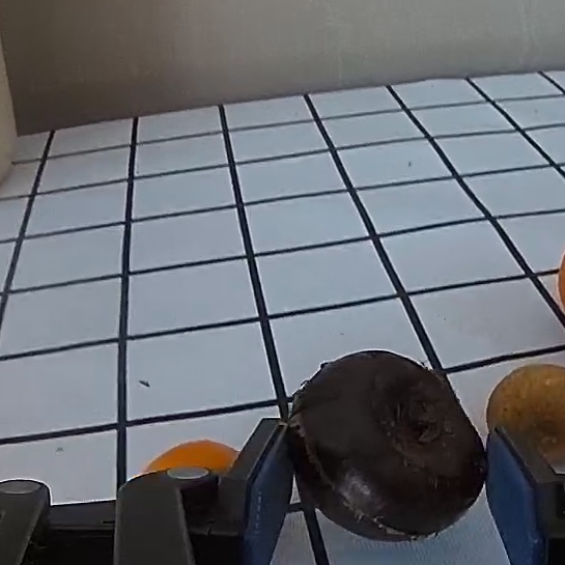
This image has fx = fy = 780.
Q1. Measuring sideways from the dark round fruit seen at column 383, row 443, which edge of the frame, left or right, could a ruler reach only in the longest distance? Answer in JSON.
A1. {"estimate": "left"}

Q2. If the camera wanted to lean toward the dark round fruit seen at column 383, row 443, which way would it lean, left or right? Answer in JSON.
A2. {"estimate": "right"}

